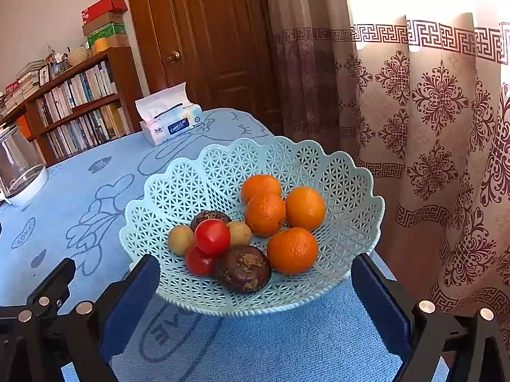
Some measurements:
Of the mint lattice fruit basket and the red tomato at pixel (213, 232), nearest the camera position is the red tomato.
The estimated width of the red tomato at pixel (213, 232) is 2.6 cm.
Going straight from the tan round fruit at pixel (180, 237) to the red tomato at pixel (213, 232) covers 4.2 cm.
